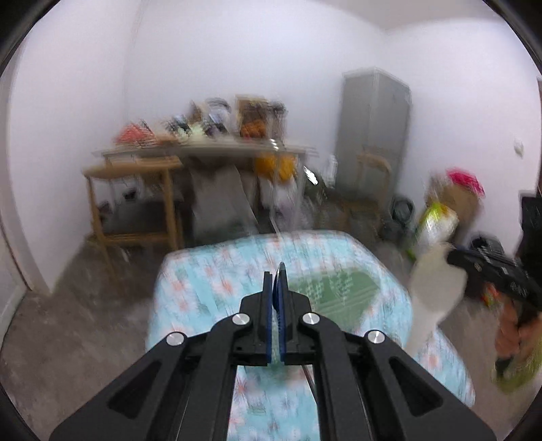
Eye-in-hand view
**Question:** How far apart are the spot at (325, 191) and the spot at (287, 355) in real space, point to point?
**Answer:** About 1.55 meters.

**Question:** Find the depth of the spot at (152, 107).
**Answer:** About 1.67 meters.

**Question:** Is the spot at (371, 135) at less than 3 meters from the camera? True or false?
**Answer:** True.

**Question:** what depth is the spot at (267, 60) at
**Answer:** About 1.70 meters.

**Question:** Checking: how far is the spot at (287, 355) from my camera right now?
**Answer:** About 0.06 meters.

